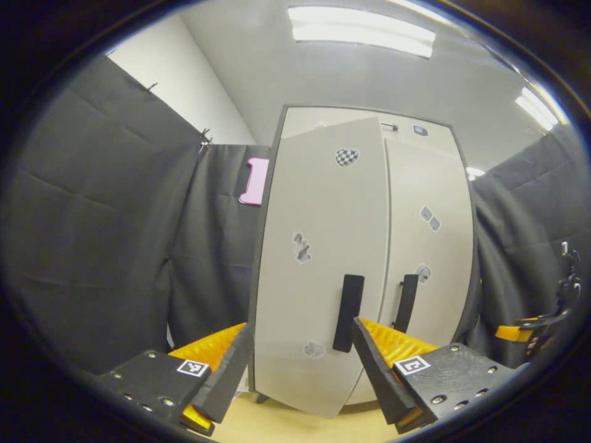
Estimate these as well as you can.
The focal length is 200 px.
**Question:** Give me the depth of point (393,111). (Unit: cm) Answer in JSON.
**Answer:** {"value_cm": 48.6}

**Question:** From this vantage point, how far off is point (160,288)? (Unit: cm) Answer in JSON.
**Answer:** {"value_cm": 82.1}

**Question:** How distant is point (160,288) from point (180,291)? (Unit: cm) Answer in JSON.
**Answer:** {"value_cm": 11.7}

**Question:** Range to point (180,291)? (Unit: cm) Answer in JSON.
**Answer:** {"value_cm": 88.6}

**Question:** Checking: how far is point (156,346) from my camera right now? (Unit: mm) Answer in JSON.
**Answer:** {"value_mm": 647}

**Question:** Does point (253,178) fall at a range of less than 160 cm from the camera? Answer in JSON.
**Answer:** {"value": true}

